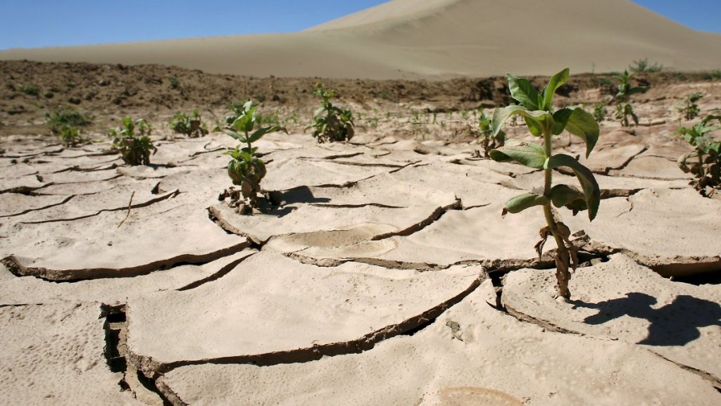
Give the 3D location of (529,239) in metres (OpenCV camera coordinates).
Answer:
(0.75, 0.16, 2.25)

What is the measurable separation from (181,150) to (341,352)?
14.6 feet

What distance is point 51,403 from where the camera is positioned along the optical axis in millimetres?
1416

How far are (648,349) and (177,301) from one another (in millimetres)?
1610

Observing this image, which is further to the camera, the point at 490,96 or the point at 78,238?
the point at 490,96

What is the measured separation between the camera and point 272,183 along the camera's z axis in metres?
3.63

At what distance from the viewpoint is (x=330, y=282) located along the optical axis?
79.3 inches

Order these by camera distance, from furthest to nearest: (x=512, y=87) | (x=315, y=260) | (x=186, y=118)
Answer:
1. (x=186, y=118)
2. (x=315, y=260)
3. (x=512, y=87)

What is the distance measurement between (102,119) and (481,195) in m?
7.90

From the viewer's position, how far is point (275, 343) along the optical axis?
63.2 inches

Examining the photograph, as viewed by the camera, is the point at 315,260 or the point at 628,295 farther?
the point at 315,260

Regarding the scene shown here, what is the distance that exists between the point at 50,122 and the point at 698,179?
8.34 meters

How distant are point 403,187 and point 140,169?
8.32ft

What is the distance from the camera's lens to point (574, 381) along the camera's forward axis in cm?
130

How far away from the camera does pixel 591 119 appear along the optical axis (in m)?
1.45

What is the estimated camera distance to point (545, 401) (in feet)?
4.09

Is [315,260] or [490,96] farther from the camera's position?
[490,96]

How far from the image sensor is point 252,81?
482 inches

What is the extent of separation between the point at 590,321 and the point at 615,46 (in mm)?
36855

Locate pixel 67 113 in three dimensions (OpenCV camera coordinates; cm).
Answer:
(-498, -152, 852)

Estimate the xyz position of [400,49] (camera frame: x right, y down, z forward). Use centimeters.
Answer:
(240, -911, 2978)

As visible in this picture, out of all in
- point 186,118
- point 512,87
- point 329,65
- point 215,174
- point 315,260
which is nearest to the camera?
point 512,87

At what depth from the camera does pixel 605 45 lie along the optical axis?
3316cm
